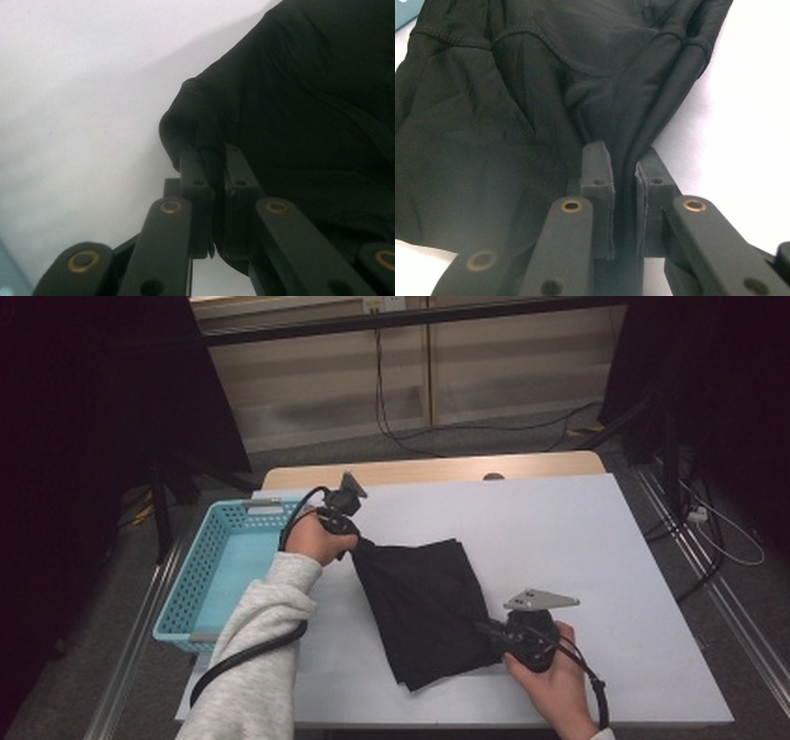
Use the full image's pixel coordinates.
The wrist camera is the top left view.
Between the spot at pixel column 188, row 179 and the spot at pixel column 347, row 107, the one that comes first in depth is the spot at pixel column 188, row 179.
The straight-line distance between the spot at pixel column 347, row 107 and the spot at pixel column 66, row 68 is 175 millimetres.
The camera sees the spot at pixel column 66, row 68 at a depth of 150 millimetres.
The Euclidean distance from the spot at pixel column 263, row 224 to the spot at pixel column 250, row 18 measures 148 millimetres.
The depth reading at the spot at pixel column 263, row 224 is 67 millimetres.
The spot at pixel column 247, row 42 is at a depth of 168 millimetres.
